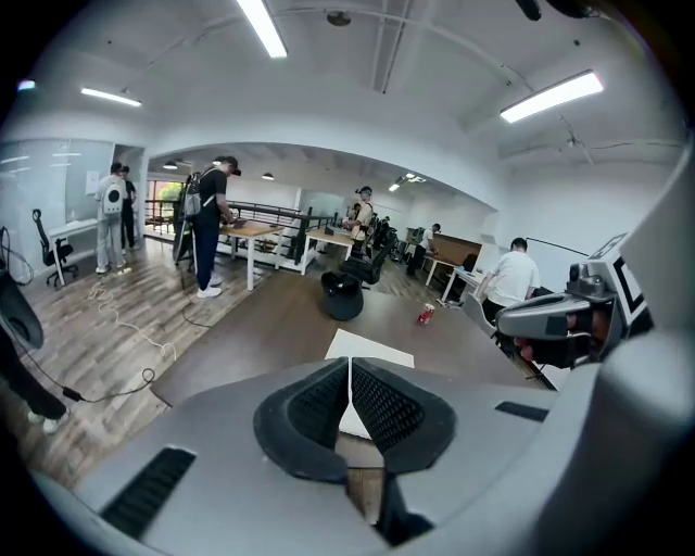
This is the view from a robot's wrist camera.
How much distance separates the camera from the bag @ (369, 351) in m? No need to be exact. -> Approximately 0.5 m.
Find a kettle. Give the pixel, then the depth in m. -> I can't answer that: there isn't a kettle in the photo.
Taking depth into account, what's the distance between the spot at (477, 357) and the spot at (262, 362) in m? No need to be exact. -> Approximately 0.8 m.
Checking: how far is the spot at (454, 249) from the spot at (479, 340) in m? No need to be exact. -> Approximately 3.9 m.
